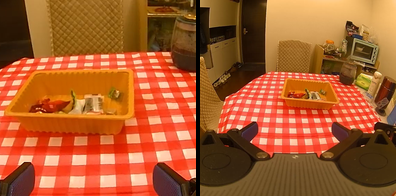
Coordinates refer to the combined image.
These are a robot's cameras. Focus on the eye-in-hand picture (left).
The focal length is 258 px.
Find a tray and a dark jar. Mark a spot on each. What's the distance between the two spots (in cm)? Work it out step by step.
Tray: at (29, 88), depth ≈ 64.4 cm
Dark jar: at (190, 43), depth ≈ 72.2 cm
Difference in the image plane ≈ 47.8 cm
Depth difference = 72.2 - 64.4 = 7.8 cm
Distance = √(difference in the image plane² + depth difference²) = √(47.8² + 7.8²) = 48.4 cm
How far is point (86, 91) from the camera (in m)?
0.692
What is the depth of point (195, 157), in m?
0.475
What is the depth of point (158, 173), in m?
0.124
